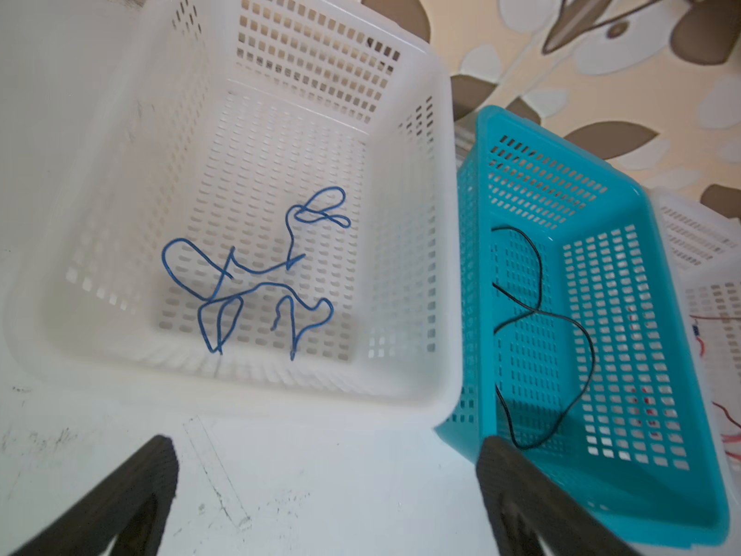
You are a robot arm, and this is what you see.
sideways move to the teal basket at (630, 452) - 12.3 inches right
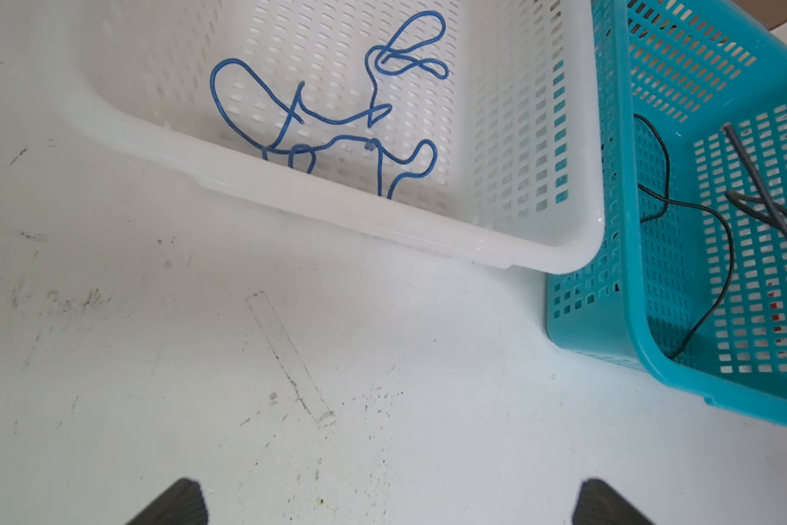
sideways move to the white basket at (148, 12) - 4.5 inches left
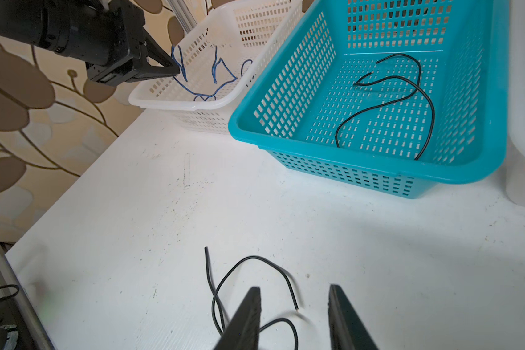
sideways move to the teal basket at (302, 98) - 0.6 inches right
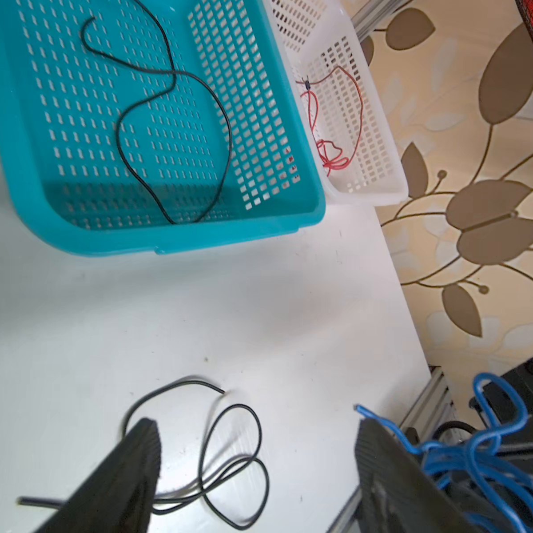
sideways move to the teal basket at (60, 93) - 6.9 inches left
